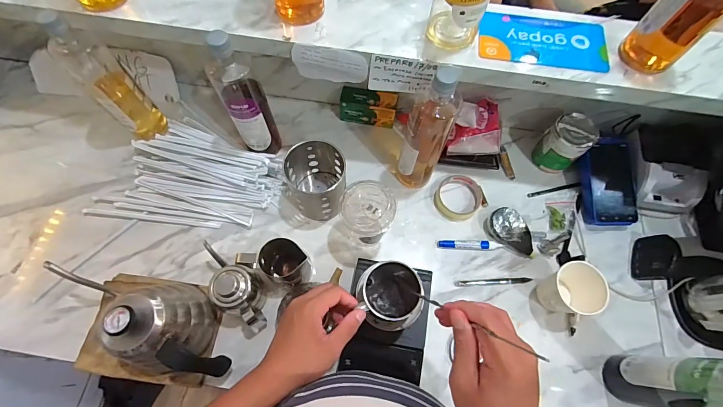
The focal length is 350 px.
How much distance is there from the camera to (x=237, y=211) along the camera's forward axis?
25.89 inches

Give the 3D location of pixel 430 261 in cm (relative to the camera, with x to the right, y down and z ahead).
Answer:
(12.7, 10.6, 63.6)

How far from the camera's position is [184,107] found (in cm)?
73.9

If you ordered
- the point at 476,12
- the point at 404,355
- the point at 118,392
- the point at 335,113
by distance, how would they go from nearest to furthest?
the point at 476,12 < the point at 404,355 < the point at 335,113 < the point at 118,392

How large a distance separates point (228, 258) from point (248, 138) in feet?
0.731

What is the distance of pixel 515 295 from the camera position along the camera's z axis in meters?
0.606

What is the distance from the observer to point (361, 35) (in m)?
0.496

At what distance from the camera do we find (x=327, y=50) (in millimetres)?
493

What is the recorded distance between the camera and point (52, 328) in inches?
22.64

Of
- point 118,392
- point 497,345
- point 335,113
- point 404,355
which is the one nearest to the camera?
point 497,345

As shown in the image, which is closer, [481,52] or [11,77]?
[481,52]

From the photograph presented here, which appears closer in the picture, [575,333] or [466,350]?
[466,350]

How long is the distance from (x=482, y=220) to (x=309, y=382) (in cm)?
42.8

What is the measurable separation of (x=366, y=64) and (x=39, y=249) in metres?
0.690

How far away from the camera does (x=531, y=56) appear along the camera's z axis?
487mm

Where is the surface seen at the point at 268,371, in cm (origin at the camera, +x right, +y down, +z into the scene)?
(-10.2, 18.4, 37.8)

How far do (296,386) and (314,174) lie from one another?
0.400 m

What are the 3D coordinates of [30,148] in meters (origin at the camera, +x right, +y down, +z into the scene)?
(-0.684, -0.114, 0.717)

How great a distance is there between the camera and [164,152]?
68.2cm

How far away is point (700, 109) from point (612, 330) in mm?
358

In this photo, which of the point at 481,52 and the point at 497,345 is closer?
the point at 497,345

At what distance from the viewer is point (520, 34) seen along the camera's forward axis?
0.499 meters

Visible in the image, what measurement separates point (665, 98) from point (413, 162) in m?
0.359
